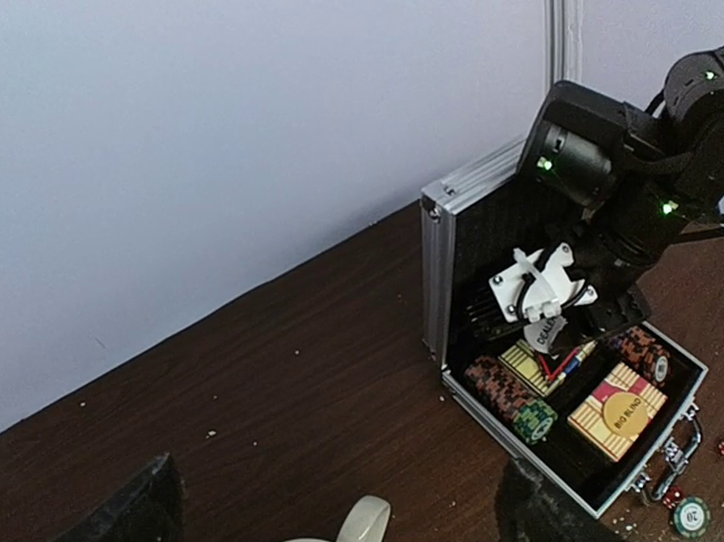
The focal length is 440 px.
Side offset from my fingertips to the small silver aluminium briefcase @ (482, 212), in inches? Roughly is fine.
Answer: right 4
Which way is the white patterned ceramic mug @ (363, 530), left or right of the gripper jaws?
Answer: right
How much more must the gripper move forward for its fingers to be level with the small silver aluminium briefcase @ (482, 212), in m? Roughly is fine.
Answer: 0.21
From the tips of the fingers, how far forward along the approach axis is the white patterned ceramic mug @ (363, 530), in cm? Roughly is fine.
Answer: 9
